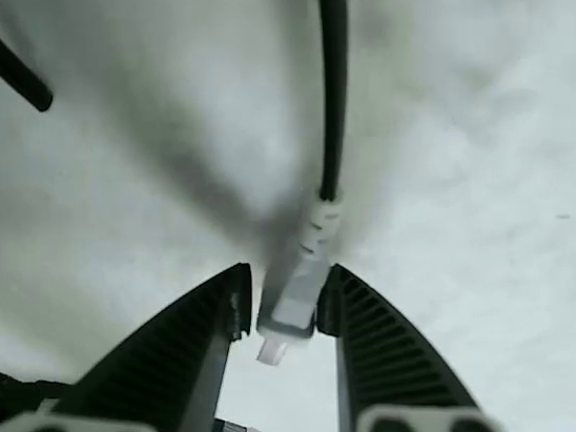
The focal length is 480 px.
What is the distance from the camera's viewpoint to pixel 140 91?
0.314 ft

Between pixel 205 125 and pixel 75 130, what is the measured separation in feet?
0.101

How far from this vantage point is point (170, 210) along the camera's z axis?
0.393 feet

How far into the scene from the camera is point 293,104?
9.3 centimetres

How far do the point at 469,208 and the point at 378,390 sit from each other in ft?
0.142

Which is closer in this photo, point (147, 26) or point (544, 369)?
point (147, 26)

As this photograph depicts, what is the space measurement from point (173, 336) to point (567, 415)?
13.5cm

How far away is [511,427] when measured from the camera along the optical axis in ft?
0.563

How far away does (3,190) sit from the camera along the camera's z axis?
0.123 metres

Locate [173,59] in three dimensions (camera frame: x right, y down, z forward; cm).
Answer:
(-2.2, -3.0, 8.9)

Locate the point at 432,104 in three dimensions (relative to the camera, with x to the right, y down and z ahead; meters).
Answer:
(0.026, -0.020, 0.089)

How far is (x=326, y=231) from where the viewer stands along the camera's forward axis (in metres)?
0.109

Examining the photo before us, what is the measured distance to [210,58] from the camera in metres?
0.088

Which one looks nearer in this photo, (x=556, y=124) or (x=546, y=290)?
(x=556, y=124)

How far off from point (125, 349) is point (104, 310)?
6.8cm

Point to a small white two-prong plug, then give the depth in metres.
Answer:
[291, 303], 0.119 metres

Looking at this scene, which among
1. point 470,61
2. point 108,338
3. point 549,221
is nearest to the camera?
point 470,61

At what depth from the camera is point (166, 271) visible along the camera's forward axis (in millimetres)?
138
